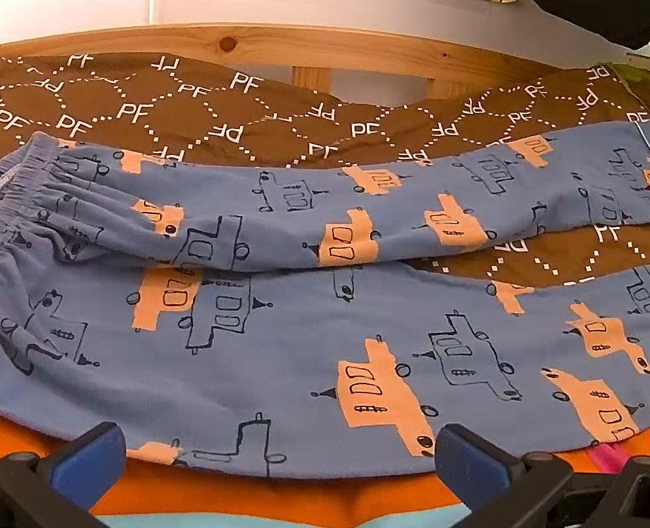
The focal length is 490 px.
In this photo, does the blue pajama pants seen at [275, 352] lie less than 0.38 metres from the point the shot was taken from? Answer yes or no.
yes
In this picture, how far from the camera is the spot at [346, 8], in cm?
61.8 centimetres.
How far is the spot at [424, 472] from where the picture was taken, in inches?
Maybe 7.5 inches.
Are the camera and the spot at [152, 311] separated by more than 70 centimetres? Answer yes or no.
no
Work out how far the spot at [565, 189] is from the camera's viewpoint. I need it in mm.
Looks like 388 millimetres.
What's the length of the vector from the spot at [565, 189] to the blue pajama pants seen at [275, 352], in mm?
~295 millimetres
